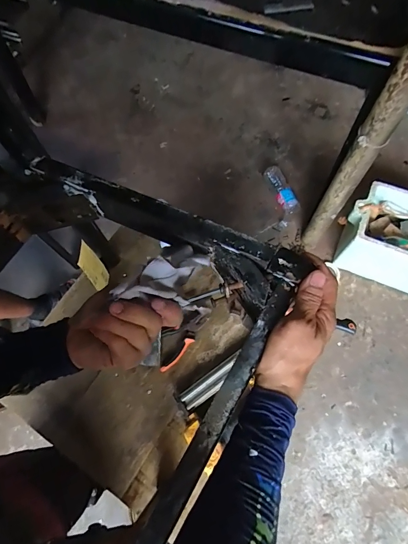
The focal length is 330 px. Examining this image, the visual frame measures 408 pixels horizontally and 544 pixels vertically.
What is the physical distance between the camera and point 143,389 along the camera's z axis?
72.4 cm

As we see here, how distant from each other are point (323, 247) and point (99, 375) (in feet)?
3.36

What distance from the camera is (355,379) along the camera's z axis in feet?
4.05

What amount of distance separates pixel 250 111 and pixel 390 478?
162.5 centimetres

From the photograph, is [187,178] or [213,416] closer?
[213,416]

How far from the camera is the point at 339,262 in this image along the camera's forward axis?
4.241ft

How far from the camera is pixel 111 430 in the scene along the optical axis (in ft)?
2.29

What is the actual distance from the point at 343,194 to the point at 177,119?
102.5cm

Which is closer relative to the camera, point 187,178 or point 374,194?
point 374,194

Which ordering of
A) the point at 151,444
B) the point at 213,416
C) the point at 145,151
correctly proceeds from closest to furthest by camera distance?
the point at 213,416 < the point at 151,444 < the point at 145,151

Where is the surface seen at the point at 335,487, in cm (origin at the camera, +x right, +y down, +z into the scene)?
(45.9, 75.2, 114.5)

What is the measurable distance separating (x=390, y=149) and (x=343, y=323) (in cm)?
119.5

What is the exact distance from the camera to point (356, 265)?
4.097 feet

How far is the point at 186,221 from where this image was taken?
0.38 metres

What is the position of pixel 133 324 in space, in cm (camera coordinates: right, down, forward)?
(-7.0, 5.3, 32.7)

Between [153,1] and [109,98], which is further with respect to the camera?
[109,98]

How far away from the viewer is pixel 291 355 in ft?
1.03

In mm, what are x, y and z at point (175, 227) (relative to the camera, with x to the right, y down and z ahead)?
(-33, -53, 387)

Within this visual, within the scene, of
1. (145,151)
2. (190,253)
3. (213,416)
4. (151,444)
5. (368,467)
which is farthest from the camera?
(145,151)

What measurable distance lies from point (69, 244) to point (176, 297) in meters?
0.99

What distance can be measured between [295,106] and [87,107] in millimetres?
1041

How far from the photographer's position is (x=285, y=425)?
0.983ft

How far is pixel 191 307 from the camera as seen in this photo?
37.2 cm
